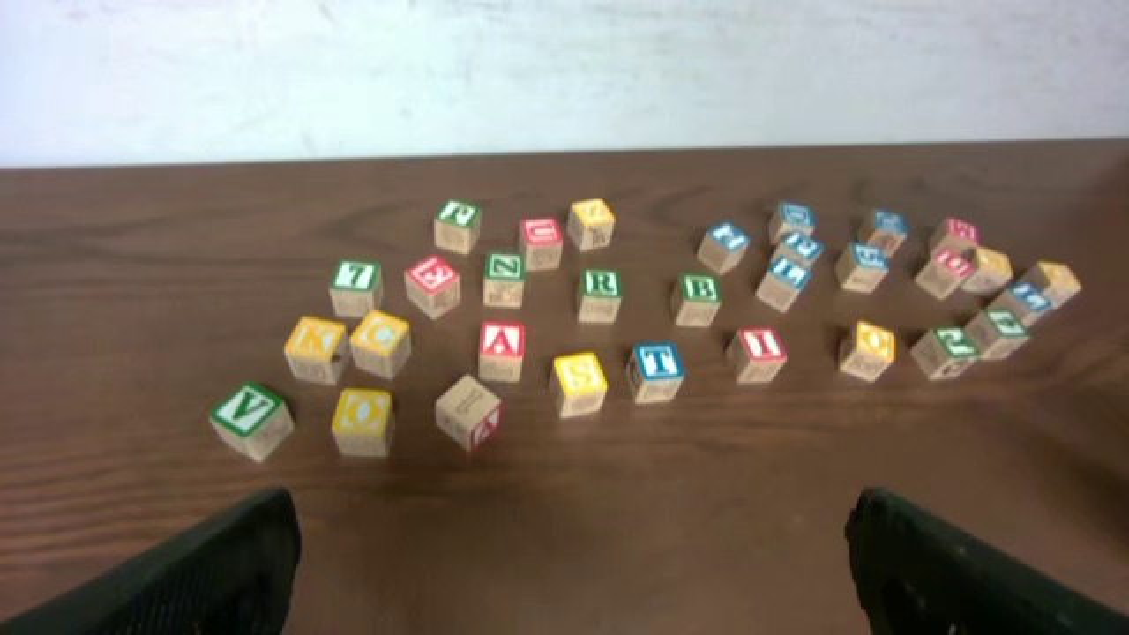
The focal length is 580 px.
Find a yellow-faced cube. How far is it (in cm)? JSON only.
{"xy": [362, 417], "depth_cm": 34.1}
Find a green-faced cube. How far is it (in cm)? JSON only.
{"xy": [602, 283], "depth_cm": 43.9}
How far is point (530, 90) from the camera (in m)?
0.539
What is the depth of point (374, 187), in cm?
51.8
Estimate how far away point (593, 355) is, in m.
0.394
